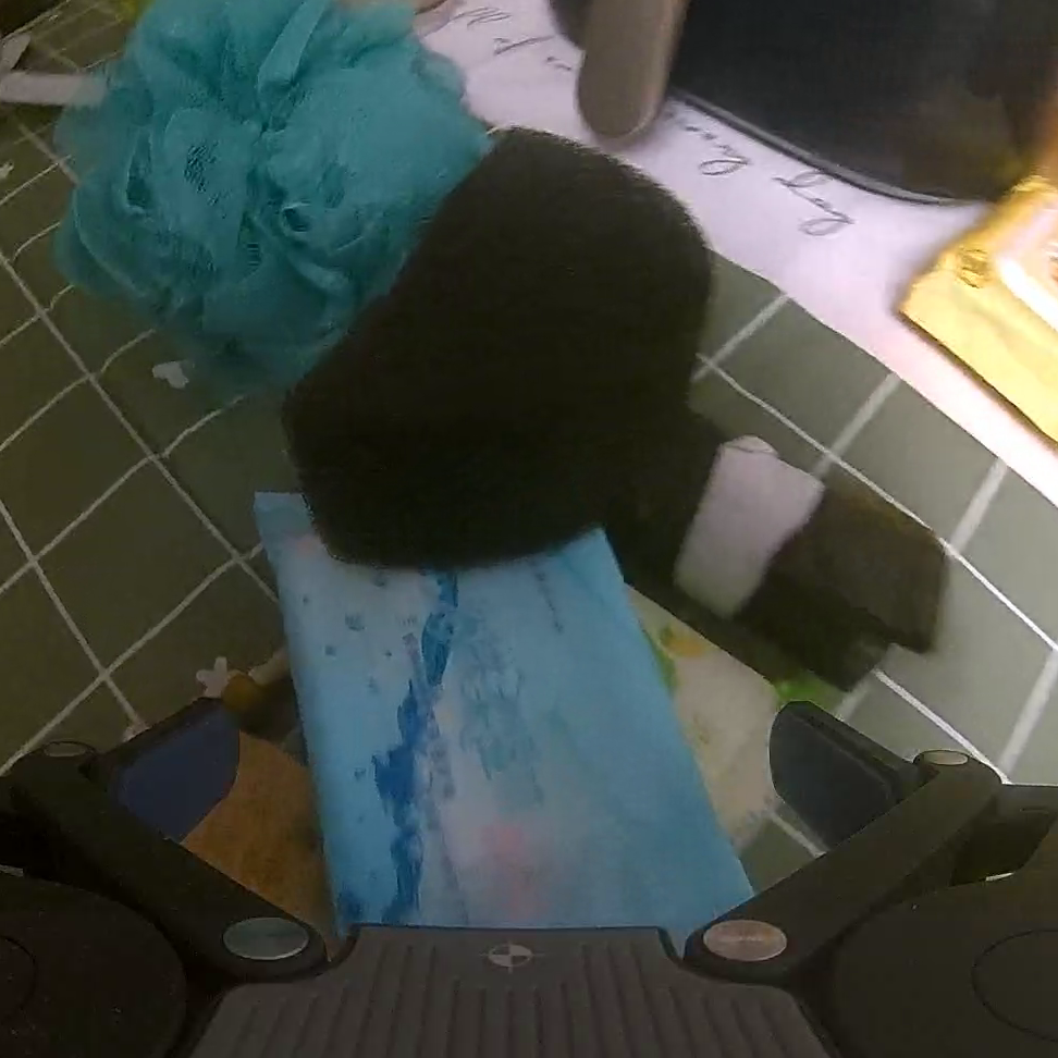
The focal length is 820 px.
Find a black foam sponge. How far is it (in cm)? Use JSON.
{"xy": [479, 419], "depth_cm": 15.1}
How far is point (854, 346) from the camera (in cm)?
26.3
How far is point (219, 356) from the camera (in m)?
0.25
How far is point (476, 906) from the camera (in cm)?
13.8
